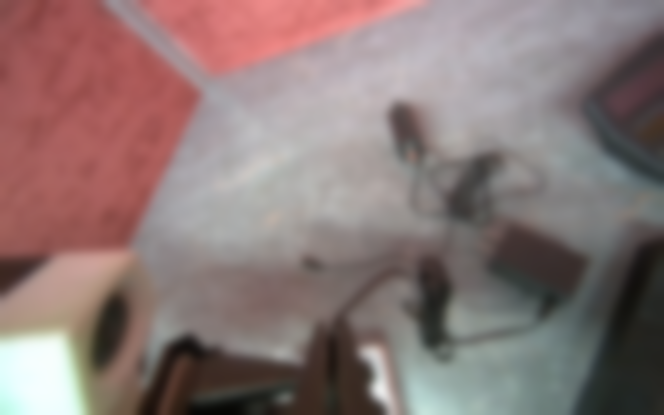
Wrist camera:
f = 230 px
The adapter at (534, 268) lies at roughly 17 centimeters from the camera.
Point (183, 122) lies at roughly 66 centimeters from the camera.
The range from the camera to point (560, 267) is 16 centimeters.
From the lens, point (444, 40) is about 31 centimeters away.
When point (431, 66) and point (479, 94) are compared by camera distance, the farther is point (431, 66).
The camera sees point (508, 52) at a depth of 27 centimeters.
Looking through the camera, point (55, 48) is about 45 centimeters away.
